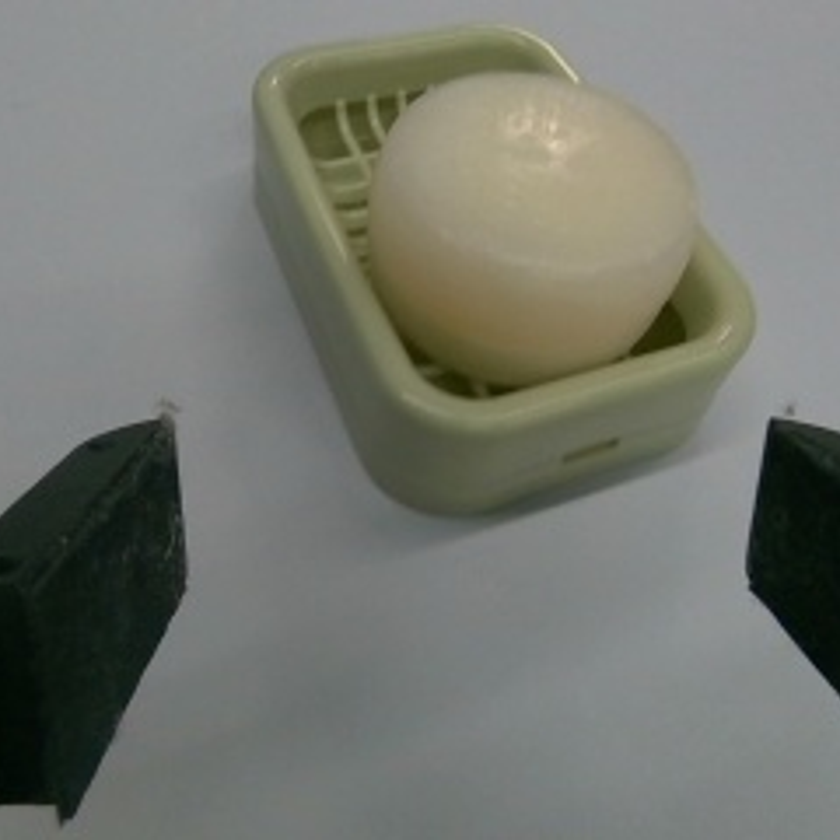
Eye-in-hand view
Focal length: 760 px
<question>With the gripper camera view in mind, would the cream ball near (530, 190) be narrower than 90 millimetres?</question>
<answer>yes</answer>
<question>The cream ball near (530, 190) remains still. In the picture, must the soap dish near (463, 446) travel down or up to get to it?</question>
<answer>up</answer>
